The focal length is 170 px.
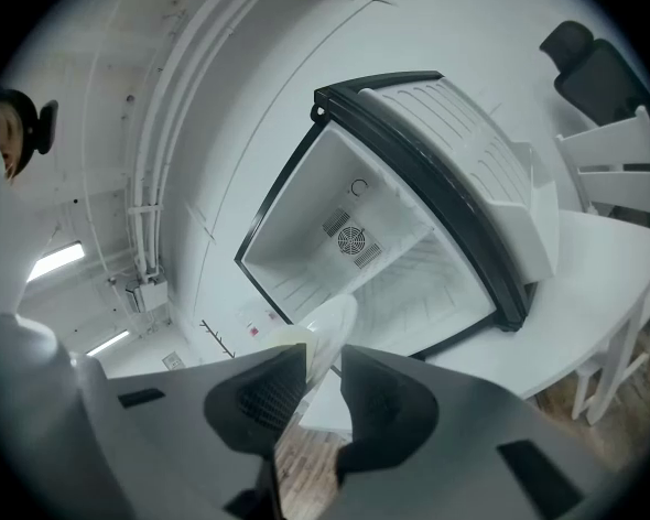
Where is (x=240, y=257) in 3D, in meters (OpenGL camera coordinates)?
(-0.217, 0.007, -0.401)

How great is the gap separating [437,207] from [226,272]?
1838 mm

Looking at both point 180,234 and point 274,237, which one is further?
point 180,234

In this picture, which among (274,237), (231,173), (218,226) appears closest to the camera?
(274,237)

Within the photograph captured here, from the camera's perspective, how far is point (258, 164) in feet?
3.505

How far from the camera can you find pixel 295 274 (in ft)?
1.629

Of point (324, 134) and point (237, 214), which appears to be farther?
point (237, 214)

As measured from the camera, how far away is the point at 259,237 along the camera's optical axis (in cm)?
36.8

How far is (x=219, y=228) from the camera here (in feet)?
4.709

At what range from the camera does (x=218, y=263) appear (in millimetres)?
1601

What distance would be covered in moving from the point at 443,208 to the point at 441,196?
0.054 feet

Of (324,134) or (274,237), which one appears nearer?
(324,134)

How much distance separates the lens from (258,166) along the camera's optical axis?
3.517 ft

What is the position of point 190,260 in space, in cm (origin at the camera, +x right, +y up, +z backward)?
(-184.1, -0.2, -190.3)

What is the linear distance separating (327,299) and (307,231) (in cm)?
22.7

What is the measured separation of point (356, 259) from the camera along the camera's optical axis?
495 mm

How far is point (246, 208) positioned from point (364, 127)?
4.167ft

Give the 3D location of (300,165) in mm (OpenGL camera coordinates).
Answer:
(-43, 164, -265)

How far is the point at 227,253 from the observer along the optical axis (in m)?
1.487

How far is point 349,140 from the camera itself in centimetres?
22.1

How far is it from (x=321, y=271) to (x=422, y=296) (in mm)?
323

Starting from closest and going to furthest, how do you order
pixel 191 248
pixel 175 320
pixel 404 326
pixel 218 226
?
pixel 404 326
pixel 218 226
pixel 191 248
pixel 175 320

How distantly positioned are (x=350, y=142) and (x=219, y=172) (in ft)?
5.065
